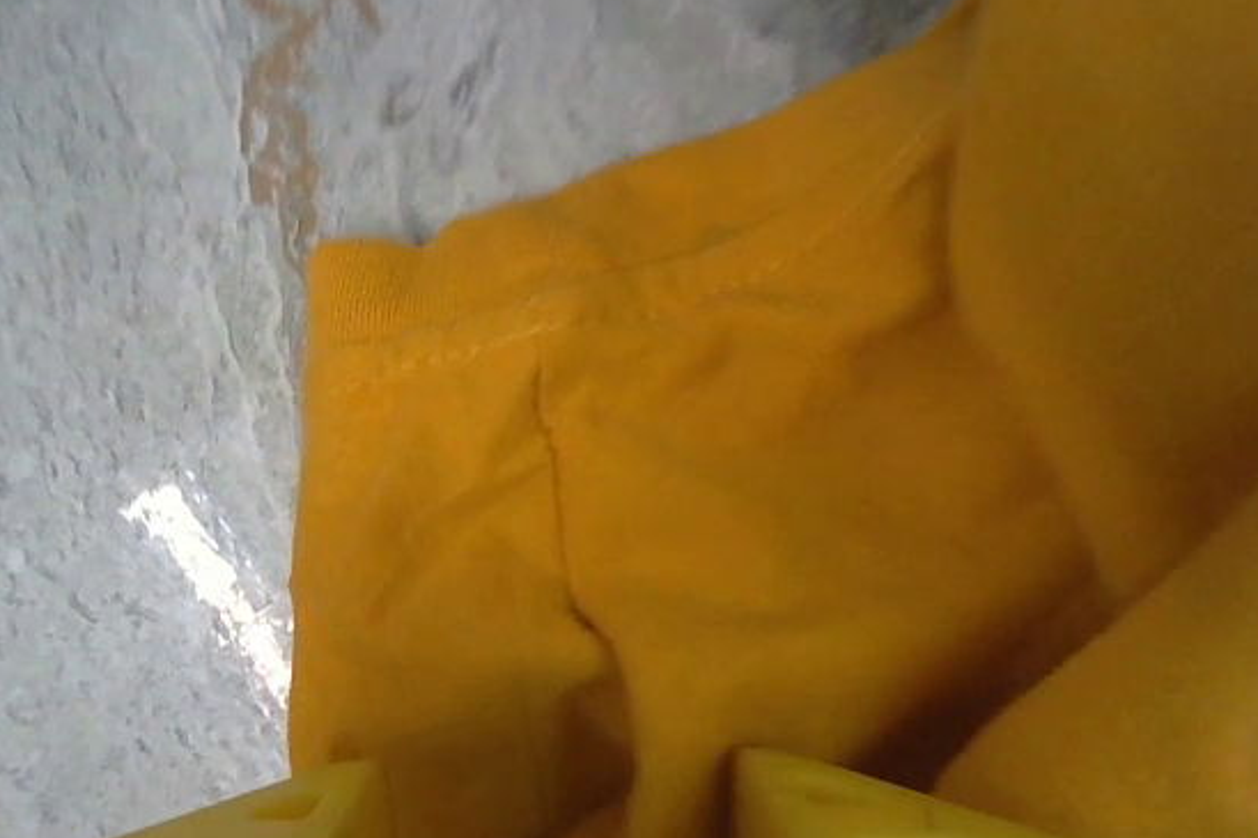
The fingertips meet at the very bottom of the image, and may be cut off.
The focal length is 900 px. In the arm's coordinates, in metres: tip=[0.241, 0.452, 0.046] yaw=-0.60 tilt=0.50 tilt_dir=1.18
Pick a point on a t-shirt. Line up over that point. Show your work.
T-shirt: at (733, 437)
Where the gripper would land: (572, 767)
Offset right in the image ≈ 0.020 m
Offset up in the image ≈ 0.039 m
Image right, in the arm's axes = (cos(yaw), sin(yaw)) = (cos(-0.60), sin(-0.60)) = (0.825, -0.565)
Image up, in the arm's axes = (-sin(yaw), cos(yaw)) = (0.565, 0.825)
Move = offset right * image right + offset up * image up = 0.020 * (0.825, -0.565) + 0.039 * (0.565, 0.825) = (0.039, 0.021) m
Goal = tip + move = (0.241, 0.452) + (0.039, 0.021) = (0.280, 0.473) m
Distance to move = sqrt(0.039^2 + 0.021^2) = 0.044 m
Already lined up (within 0.02 m)? 0.044 >= 0.02, so no
